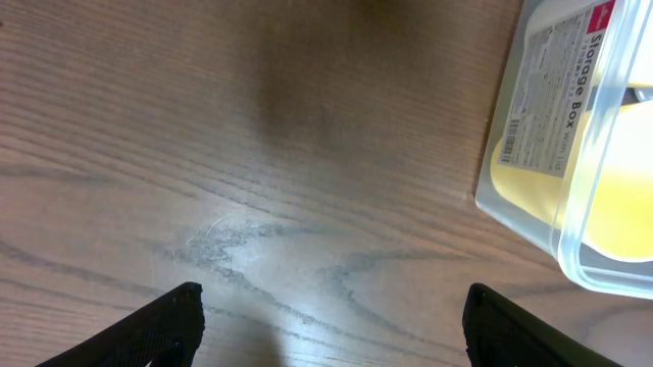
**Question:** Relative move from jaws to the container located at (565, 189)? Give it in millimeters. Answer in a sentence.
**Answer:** The container is 94 millimetres to the right, 13 millimetres up and 49 millimetres forward.

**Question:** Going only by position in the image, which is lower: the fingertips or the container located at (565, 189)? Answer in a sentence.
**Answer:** In the image, the fingertips appear lower than the container located at (565, 189).

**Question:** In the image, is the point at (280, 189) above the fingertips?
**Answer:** Yes.

